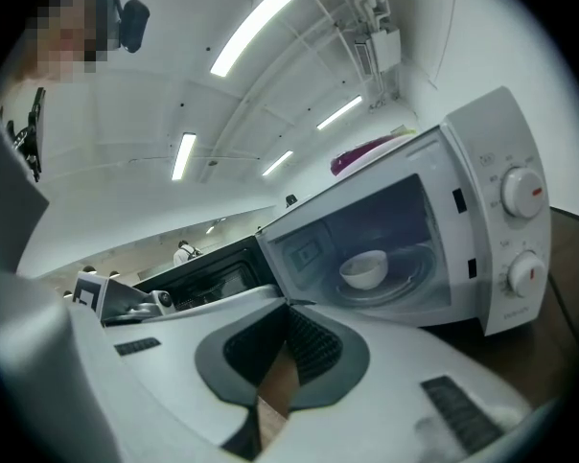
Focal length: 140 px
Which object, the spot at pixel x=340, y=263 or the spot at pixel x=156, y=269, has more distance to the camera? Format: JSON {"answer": "spot at pixel x=156, y=269"}
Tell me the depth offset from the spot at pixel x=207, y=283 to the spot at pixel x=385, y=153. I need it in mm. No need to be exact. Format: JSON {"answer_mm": -114}
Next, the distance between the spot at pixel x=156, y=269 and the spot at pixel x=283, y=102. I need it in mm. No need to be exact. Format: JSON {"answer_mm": 5294}
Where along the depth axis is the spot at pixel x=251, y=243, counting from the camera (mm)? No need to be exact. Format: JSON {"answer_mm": 298}
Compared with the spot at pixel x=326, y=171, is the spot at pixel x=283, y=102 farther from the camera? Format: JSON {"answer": false}
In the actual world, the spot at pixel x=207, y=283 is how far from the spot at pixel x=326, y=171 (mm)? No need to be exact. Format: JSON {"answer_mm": 4459}
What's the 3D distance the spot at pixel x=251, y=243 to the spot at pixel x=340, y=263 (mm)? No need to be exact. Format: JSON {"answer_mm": 311}
